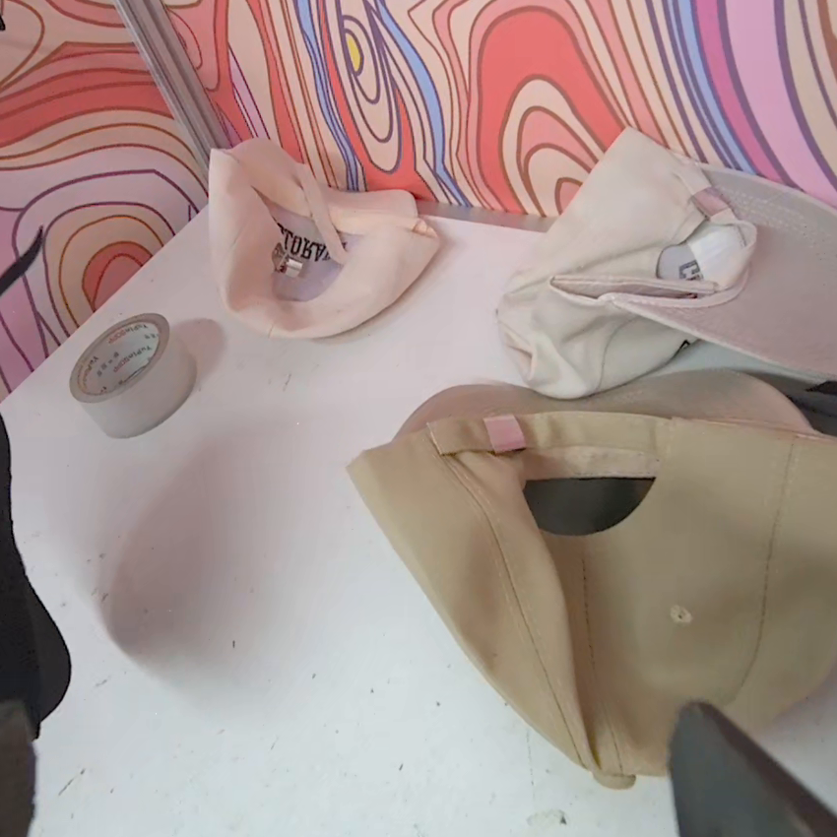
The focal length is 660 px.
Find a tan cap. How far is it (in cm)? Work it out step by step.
Pixel: (662, 612)
Endpoints: (467, 651), (803, 419)
Apparent size = √((803 − 467)² + (651 − 419)²) = 408 px
True size ≈ 16.5 cm
Distance = focal length × true size ÷ apparent size = 660 × 16.5 ÷ 408 = 26.7 cm
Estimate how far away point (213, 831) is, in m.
0.334
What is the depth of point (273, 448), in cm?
49.3
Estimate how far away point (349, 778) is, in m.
0.328
